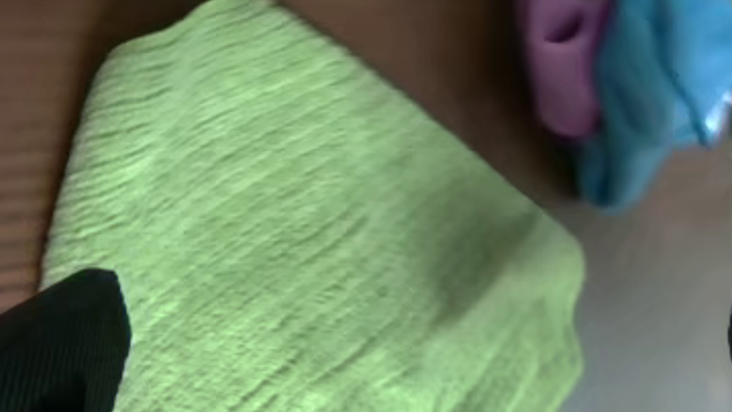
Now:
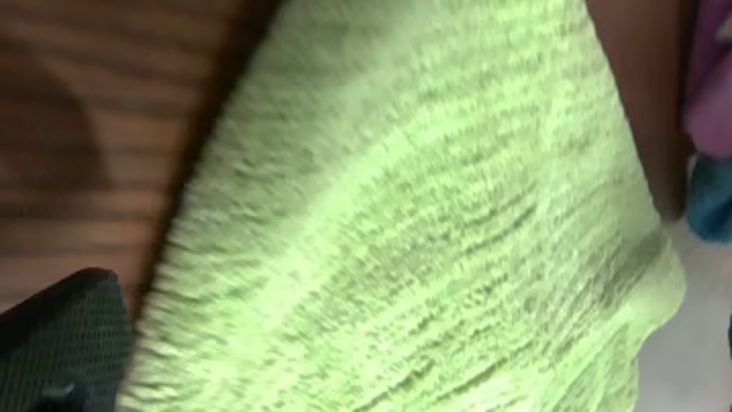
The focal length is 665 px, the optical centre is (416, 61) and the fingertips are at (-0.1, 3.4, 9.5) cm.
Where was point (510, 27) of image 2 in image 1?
[283, 94]
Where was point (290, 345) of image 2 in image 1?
[163, 354]
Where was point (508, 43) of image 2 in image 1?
[286, 105]
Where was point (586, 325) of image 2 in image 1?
[459, 300]
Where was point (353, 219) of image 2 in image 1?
[188, 256]
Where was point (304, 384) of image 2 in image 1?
[187, 381]
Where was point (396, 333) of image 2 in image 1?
[259, 333]
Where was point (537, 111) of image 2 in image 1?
[338, 146]
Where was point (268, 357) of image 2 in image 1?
[144, 364]
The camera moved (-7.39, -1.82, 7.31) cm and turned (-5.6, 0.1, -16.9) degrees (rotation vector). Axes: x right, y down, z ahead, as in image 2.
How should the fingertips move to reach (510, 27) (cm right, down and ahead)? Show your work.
Match in image 1: (283, 94)
Lens distortion: small
With the camera's turn undone = (283, 94) rotated by (5.6, -0.1, 16.9) degrees = (287, -11)
Parallax in x = 287 - 510 = -223 px
Pixels from centre = 287 - 416 = -129 px
Depth = (focal length * move right - pixels from centre * move ahead) / parallax = (665 * (-7.39) - (-129) * 7.31) / (-223) = (-4914.35 - (-942.99)) / (-223) = -3971.36 / (-223) = 17.8 cm
Right of the camera = (x - centre x) * depth / focal length = (510 - 416) * 17.8 / 665 = 2.5 cm
Down from the camera = (y - centre y) * depth / focal length = (27 - 61) * 17.8 / 665 = -0.9 cm
From the fingertips = (right, down, depth) - fingertips = (2.5, -0.9, 17.8) - (-0.1, 3.4, 9.5) = (2.6, -4.3, 8.3) cm
Between the fingers? no
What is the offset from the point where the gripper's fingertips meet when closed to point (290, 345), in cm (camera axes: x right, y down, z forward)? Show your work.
Match in image 1: (163, 354)
Lens distortion: small
With the camera's turn undone = (163, 354) rotated by (5.6, -0.1, 16.9) degrees = (107, 198)
Parallax in x = 107 - 290 = -183 px
Pixels from centre = 107 - 416 = -309 px
Depth = (focal length * move right - pixels from centre * move ahead) / parallax = (665 * (-7.39) - (-309) * 7.31) / (-183) = (-4914.35 - (-2258.79)) / (-183) = -2655.56 / (-183) = 14.5 cm
Right of the camera = (x - centre x) * depth / focal length = (290 - 416) * 14.5 / 665 = -2.7 cm
Down from the camera = (y - centre y) * depth / focal length = (345 - 61) * 14.5 / 665 = 6.2 cm
From the fingertips = (right, down, depth) - fingertips = (-2.7, 6.2, 14.5) - (-0.1, 3.4, 9.5) = (-2.6, 2.8, 5.0) cm
Between the fingers? no
